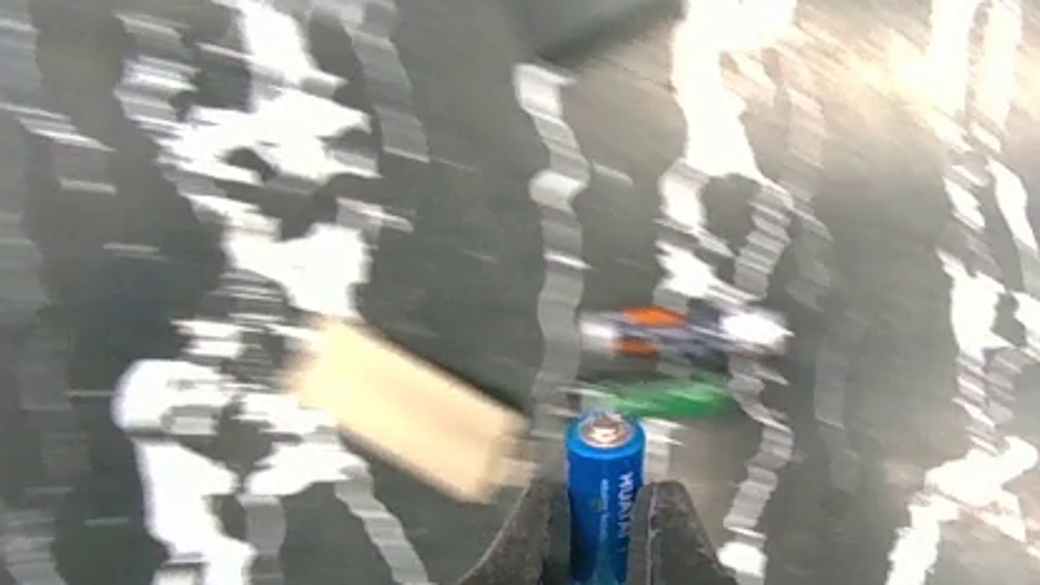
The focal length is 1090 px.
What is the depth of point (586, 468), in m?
0.139
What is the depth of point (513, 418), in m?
0.256
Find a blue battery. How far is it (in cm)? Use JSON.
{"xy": [606, 443], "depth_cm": 14.1}
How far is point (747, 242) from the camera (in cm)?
24.8
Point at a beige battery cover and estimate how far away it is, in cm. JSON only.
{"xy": [415, 415], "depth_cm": 25.7}
